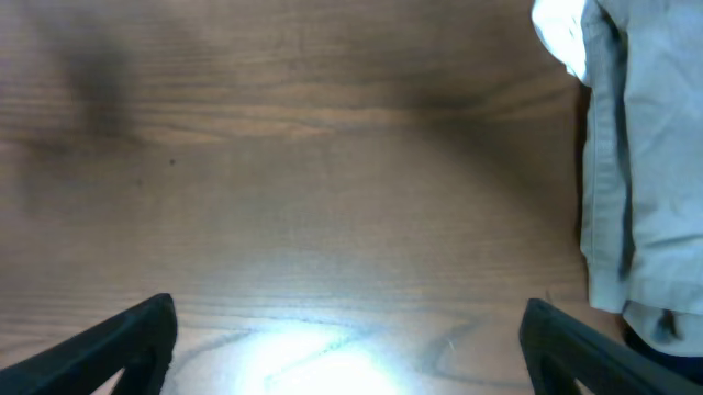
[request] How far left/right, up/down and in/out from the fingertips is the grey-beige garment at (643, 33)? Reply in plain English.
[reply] 0.218 m to the right, 0.072 m up and 0.220 m forward to get there.
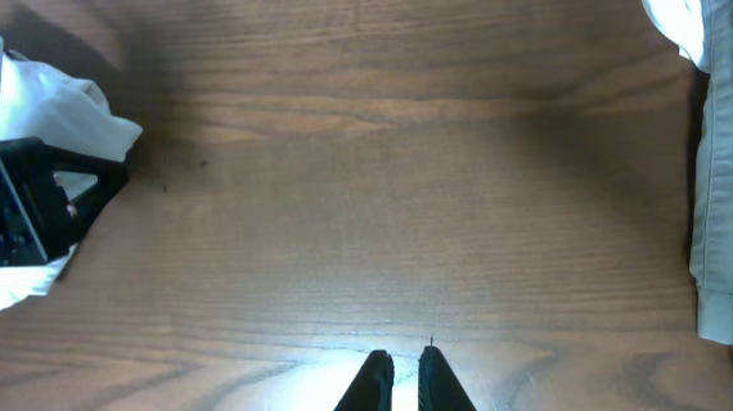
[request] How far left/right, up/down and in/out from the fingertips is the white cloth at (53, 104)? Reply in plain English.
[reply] 0.224 m to the left, 0.034 m up and 0.197 m forward to get there.
